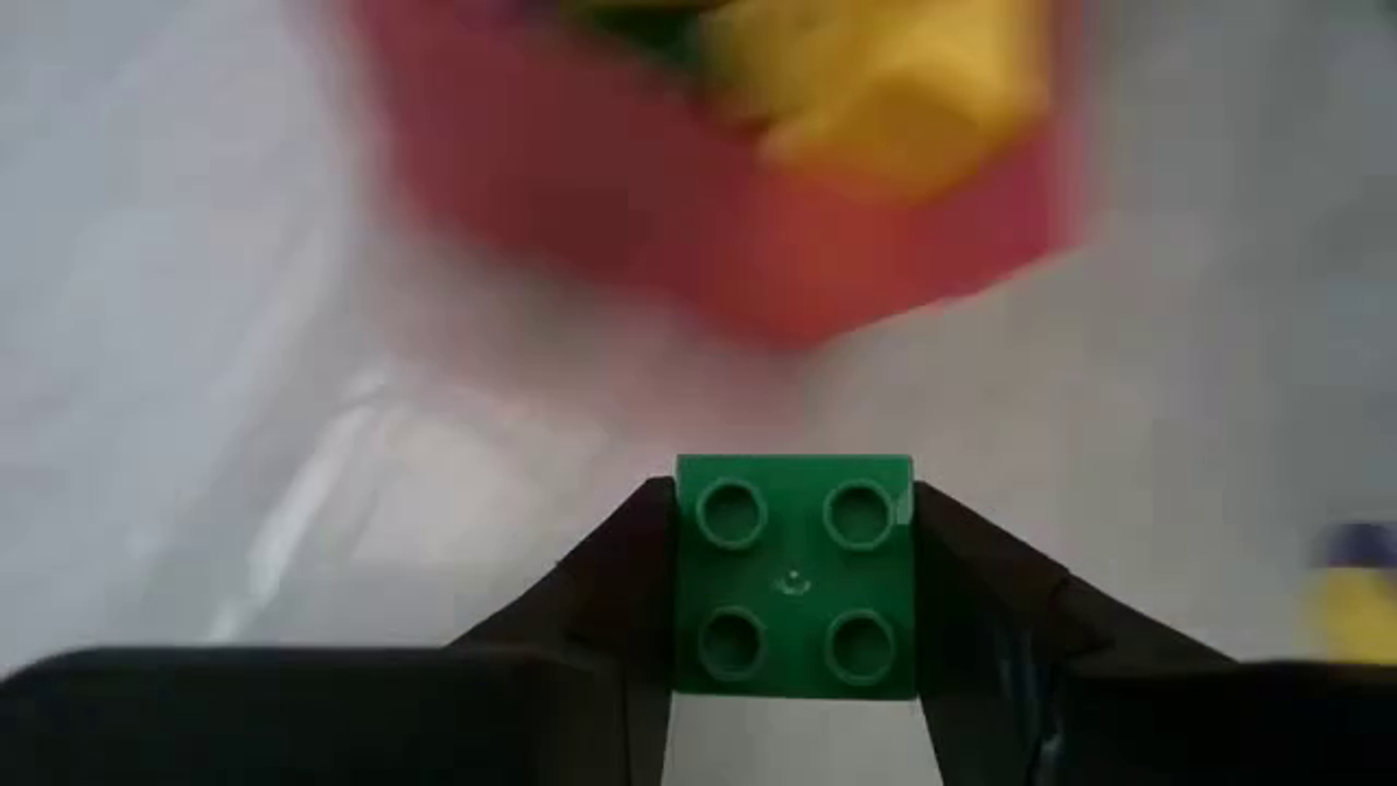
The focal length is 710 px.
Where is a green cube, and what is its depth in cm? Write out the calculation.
Pixel: (793, 590)
Edges: (795, 457), (795, 695)
Span in pixels = 695 - 457 = 238 px
Real span ≈ 2.9 cm
Distance from the camera = focal length · real span / span in pixels = 710 · 2.9 / 238 = 8.7 cm
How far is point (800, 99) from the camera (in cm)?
13.0
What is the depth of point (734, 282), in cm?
13.4
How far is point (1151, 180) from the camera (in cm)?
25.9
